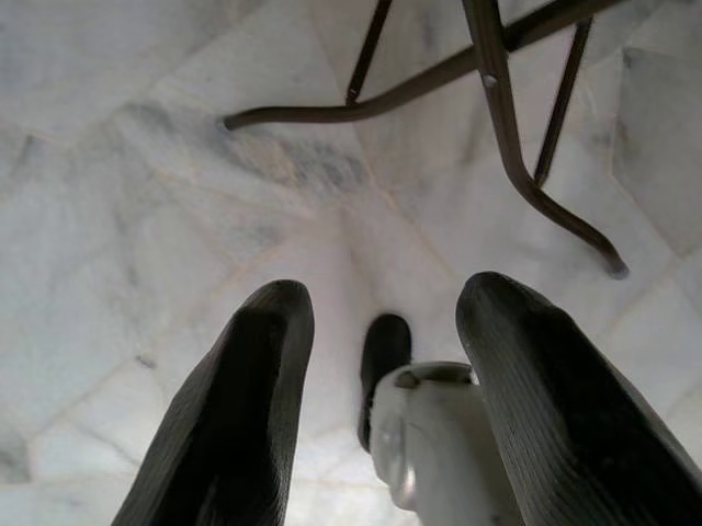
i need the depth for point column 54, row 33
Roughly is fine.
30 in.
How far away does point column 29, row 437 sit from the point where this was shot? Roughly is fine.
26 in.
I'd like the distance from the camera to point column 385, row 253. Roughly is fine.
27 in.
